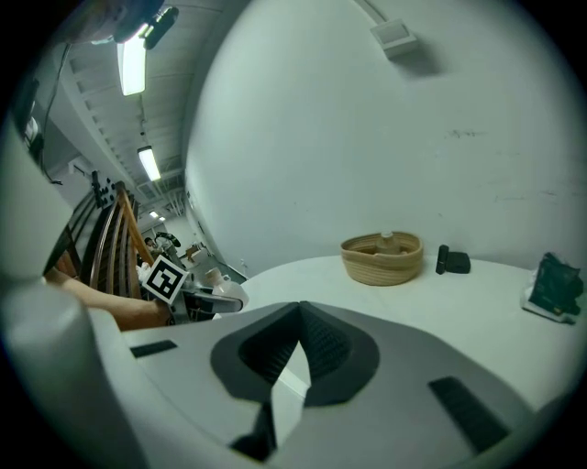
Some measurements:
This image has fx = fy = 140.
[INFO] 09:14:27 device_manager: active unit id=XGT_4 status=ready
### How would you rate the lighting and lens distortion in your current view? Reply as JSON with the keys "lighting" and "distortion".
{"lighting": "bright indoor", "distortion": "strong fisheye"}

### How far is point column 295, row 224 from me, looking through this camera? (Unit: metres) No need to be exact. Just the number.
0.66

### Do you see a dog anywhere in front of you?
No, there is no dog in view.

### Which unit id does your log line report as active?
XGT_4

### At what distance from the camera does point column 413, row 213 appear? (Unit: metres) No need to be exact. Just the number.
0.30

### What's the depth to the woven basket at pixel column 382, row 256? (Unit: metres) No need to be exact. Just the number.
0.29

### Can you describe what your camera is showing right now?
A wide fisheye view past a gripper shows a white table against a pale wall, with a woven basket, a small black object and a dark green package on it, and a person's arm and a black-and-white square marker off to the left.

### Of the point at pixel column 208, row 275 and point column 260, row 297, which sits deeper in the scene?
point column 260, row 297

